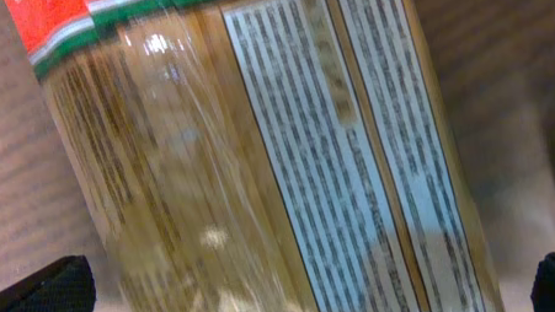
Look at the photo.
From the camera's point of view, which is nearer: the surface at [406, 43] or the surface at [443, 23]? surface at [406, 43]
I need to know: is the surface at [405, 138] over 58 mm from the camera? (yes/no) yes
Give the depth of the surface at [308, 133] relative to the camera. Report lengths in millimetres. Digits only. 73
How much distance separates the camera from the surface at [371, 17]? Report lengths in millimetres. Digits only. 71
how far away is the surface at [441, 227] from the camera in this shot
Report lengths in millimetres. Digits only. 75
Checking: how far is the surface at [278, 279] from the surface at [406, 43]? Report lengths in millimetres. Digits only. 51
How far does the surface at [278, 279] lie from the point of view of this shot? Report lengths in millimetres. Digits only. 77
